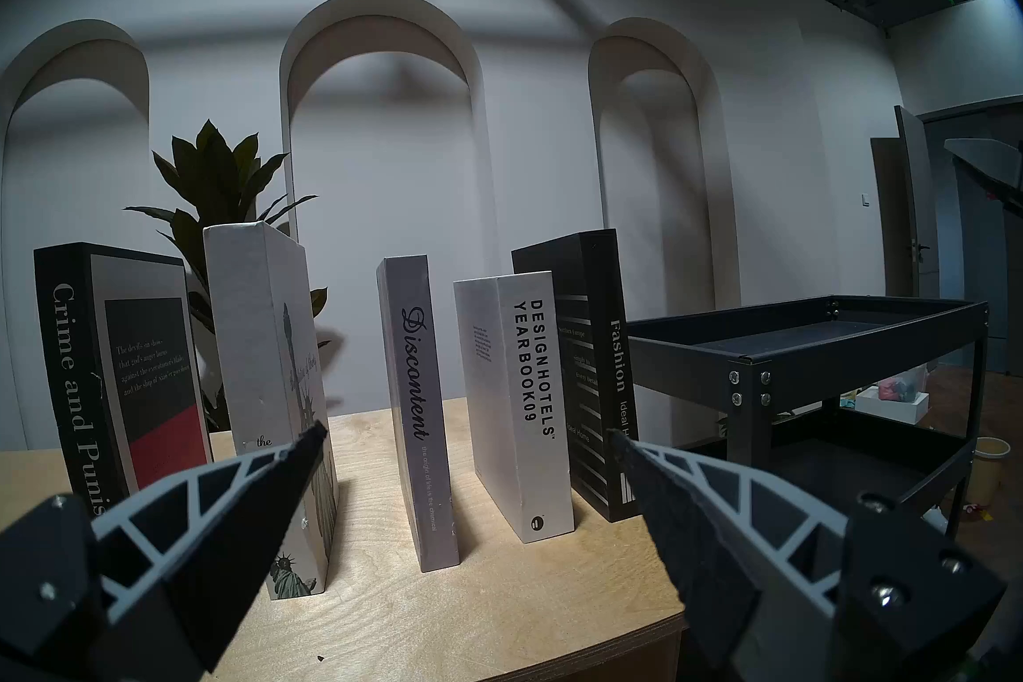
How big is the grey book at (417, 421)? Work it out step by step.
Actual size ≈ 23.8 cm
Endpoints: (400, 257), (434, 569)
Apparent size = √((434 − 400)² + (569 − 257)²) = 314 px
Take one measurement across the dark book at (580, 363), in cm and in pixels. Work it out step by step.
Actual size ≈ 25.2 cm
Endpoints: (563, 237), (602, 514)
Apparent size = √((602 − 563)² + (514 − 237)²) = 280 px
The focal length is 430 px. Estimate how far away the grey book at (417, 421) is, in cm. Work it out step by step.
Depth = focal length × actual size / apparent size = 430 × 23.8 / 314 = 32.6 cm
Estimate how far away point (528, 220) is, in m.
1.772
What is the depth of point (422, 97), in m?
1.813
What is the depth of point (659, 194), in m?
2.155
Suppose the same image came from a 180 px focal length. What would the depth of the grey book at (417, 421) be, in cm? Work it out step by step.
Depth = focal length × actual size / apparent size = 180 × 23.8 / 314 = 13.6 cm
